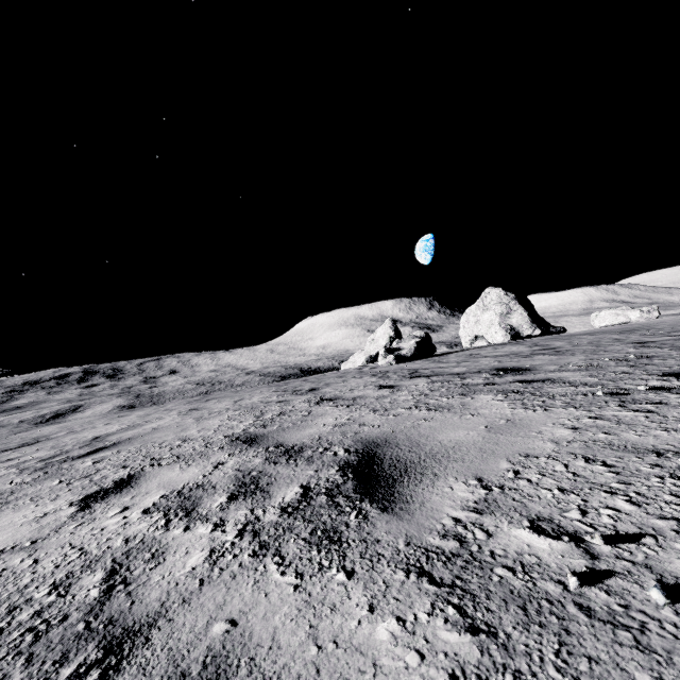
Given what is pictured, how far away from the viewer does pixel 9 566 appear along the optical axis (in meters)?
1.53

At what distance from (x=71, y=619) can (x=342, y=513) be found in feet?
3.12

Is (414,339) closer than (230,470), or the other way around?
(230,470)

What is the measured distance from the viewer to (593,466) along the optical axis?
148 centimetres

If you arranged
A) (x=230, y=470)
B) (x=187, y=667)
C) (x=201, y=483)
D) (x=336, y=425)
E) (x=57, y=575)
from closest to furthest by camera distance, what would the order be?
(x=187, y=667) < (x=57, y=575) < (x=201, y=483) < (x=230, y=470) < (x=336, y=425)

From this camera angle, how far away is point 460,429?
2.37 m

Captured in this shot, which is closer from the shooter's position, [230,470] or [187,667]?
[187,667]

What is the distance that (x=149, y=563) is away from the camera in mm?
1334

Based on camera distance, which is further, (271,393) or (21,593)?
(271,393)

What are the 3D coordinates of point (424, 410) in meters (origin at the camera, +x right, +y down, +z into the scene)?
(0.80, 0.67, 3.24)

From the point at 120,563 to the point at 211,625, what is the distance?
0.69 m

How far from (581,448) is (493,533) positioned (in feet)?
2.92

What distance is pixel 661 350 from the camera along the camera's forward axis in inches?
187

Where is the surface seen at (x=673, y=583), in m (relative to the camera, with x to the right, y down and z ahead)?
(0.82, 0.60, 0.84)

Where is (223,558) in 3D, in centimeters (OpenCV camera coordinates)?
(-44, 82, 127)

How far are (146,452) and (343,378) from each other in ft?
22.7

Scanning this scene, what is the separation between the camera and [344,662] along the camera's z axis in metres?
0.76

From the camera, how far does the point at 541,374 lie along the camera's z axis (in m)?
4.23

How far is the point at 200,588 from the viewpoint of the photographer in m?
1.12

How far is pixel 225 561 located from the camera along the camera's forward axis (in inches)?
49.2

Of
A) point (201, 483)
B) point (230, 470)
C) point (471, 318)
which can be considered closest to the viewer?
point (201, 483)

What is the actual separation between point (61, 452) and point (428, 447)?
5.35 m

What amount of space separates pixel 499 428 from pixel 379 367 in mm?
12290
